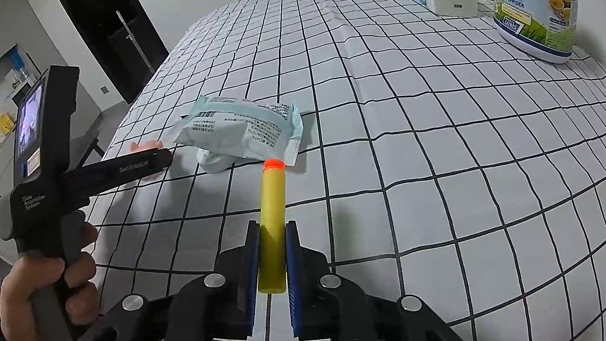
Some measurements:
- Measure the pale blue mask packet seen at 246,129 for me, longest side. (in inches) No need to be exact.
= 4
